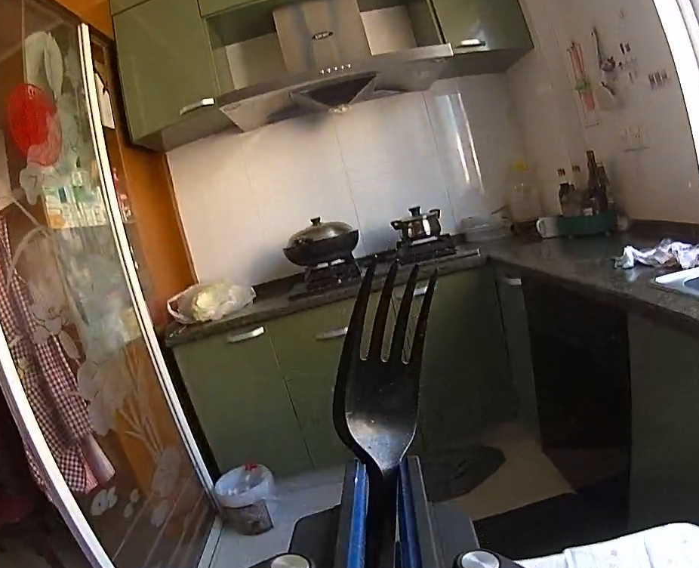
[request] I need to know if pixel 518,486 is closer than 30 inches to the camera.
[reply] no
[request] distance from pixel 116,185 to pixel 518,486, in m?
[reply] 1.906 metres
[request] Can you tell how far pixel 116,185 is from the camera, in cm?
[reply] 165.0 centimetres
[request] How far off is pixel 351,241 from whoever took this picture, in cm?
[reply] 191.7 centimetres
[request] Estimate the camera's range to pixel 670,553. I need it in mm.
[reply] 284 millimetres
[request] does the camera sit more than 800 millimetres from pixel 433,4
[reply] yes
